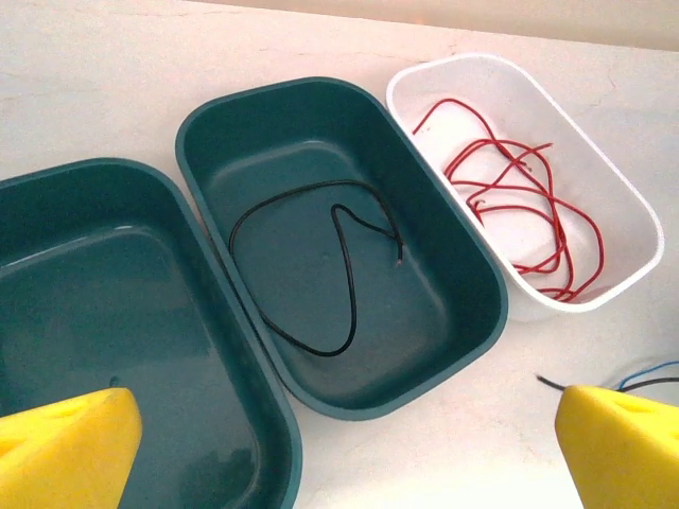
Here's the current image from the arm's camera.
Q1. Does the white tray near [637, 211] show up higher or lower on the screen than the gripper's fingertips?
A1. higher

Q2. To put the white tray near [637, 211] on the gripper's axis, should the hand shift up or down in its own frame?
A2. down

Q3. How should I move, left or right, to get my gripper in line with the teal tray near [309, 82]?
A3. left

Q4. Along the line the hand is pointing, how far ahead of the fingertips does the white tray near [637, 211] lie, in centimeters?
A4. 26

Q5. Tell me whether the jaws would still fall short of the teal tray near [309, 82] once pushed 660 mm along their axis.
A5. no

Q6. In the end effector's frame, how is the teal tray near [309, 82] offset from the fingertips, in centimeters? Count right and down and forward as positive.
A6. (-3, -5, 28)

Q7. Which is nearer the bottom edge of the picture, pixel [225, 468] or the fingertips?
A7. pixel [225, 468]

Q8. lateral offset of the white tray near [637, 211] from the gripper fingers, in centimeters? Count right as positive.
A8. 25

